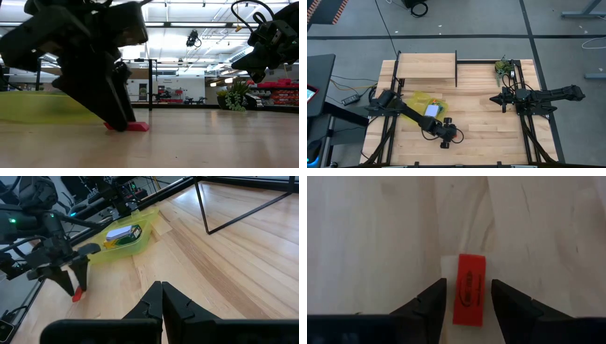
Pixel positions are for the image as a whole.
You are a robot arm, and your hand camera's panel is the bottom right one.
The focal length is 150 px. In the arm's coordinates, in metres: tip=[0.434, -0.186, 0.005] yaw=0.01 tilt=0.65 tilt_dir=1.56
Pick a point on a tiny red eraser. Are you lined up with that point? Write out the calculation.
Tiny red eraser: at (470, 289)
Where the gripper would land, going straight down: (471, 287)
Error right in the image ≈ -0.001 m
Error up in the image ≈ -0.001 m
Image right, in the arm's axes = (cos(yaw), sin(yaw)) = (cos(0.01), sin(0.01)) = (1.000, 0.010)
Image up, in the arm's axes = (-sin(yaw), cos(yaw)) = (-0.010, 1.000)
Move = error right × image right + error up × image up = -0.001 × (1.000, 0.010) + (-0.001) × (-0.010, 1.000) = (-0.001, -0.001) m
Goal = tip + move = (0.434, -0.186) + (-0.001, -0.001) = (0.433, -0.187) m
Length of the move = √((-0.001)² + (-0.001)²) = 0.001 m
Lined up (within 0.02 m)? 0.001 < 0.02, so yes
